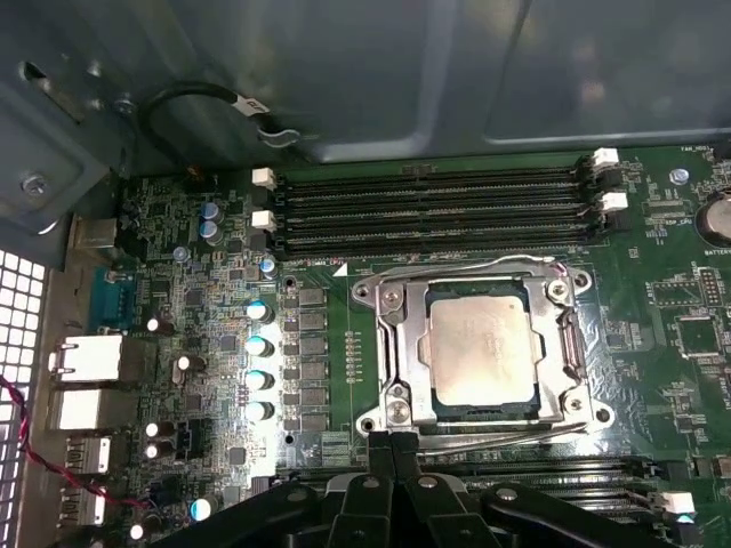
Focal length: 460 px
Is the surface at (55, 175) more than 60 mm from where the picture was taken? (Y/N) Y.
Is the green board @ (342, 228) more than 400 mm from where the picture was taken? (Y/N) N.
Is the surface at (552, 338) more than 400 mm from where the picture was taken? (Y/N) N.
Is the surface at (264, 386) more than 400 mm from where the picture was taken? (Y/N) N.
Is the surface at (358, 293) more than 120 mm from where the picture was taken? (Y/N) Y.
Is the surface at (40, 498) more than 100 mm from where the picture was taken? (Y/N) Y.
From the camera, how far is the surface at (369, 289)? 197 mm.
